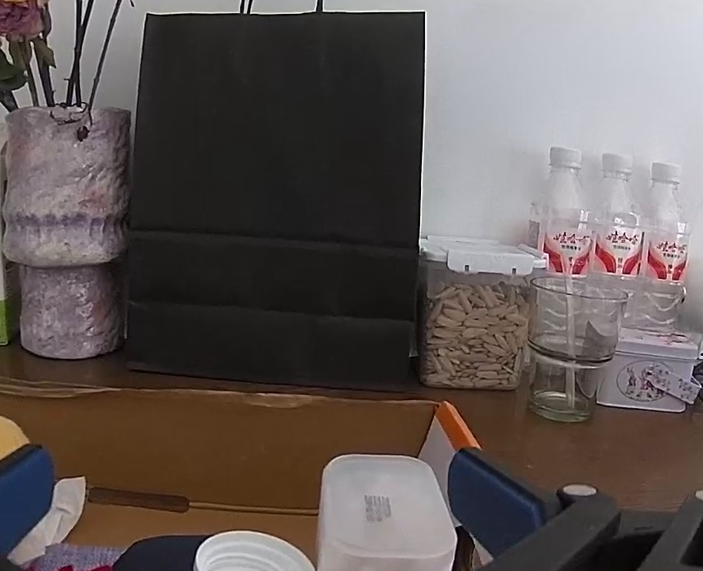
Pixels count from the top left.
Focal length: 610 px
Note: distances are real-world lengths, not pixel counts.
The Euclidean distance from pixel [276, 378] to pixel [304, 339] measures 4cm.
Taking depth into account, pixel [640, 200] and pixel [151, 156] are 49cm apart.
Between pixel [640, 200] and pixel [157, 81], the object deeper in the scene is pixel [640, 200].
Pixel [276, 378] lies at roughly 52cm from the camera.
